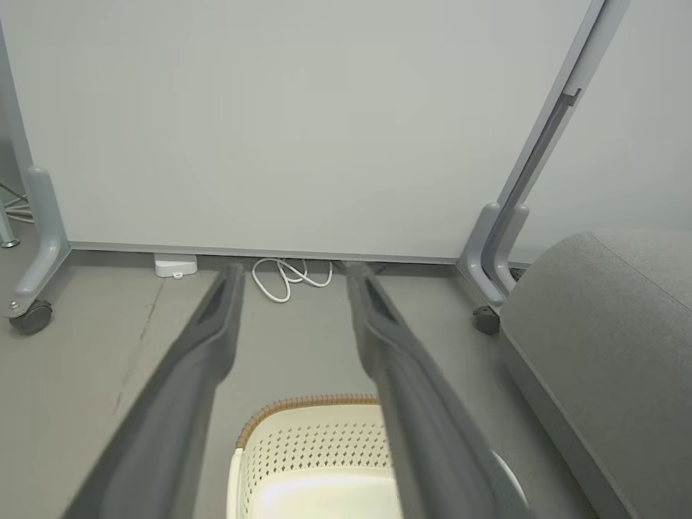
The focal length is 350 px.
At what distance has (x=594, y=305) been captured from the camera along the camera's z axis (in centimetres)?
51.7

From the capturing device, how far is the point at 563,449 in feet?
1.822

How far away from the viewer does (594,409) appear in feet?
1.629

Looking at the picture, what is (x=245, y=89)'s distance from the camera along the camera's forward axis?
57.6cm

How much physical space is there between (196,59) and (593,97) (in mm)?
759

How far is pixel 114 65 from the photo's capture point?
50.7 centimetres

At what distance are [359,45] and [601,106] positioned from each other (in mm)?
524

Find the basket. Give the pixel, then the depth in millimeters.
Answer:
(312, 432), 451 millimeters

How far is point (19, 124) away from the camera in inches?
20.50

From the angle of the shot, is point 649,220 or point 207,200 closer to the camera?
point 207,200

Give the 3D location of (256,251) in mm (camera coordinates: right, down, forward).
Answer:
(-200, -18, 782)

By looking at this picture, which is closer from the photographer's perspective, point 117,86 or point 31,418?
point 31,418

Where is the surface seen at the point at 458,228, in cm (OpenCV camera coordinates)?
(26.5, -7.5, 86.6)

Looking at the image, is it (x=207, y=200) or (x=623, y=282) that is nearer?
(x=623, y=282)

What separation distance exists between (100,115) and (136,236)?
249 mm

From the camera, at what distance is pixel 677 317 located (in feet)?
1.429

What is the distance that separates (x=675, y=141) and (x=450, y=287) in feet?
1.949

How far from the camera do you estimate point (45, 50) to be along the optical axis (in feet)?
1.542
